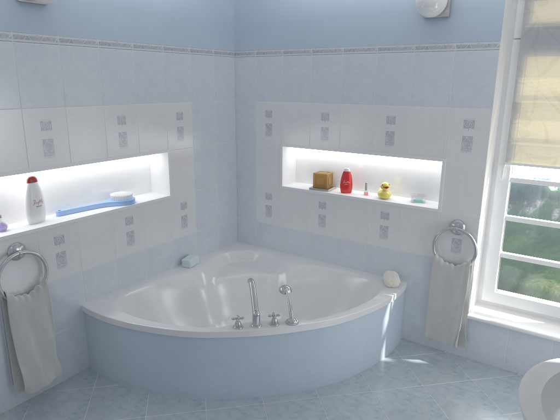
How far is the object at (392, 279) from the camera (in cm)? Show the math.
Opposite edges: (383, 279), (400, 279)
Physical size ≈ 11.8 cm
Size in the image = 400 - 383 = 17 px
Focal length ≈ 480 px
Distance = focal length · physical size / size in the image = 480 · 11.8 / 17 = 333.2 cm
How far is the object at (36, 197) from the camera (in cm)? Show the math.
Opposite edges: (32, 176), (36, 223)
Physical size ≈ 27.5 cm
Size in the image = √((36 - 32)² + (223 - 176)²) = 47 px
Distance = focal length · physical size / size in the image = 480 · 27.5 / 47 = 280.9 cm
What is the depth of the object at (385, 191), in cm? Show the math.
Opposite edges: (384, 181), (384, 199)
Physical size ≈ 12.3 cm
Size in the image = 199 - 181 = 18 px
Distance = focal length · physical size / size in the image = 480 · 12.3 / 18 = 328.0 cm
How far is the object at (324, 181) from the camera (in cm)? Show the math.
Opposite edges: (313, 180), (332, 180)
Physical size ≈ 15.4 cm
Size in the image = 332 - 313 = 19 px
Distance = focal length · physical size / size in the image = 480 · 15.4 / 19 = 389.1 cm
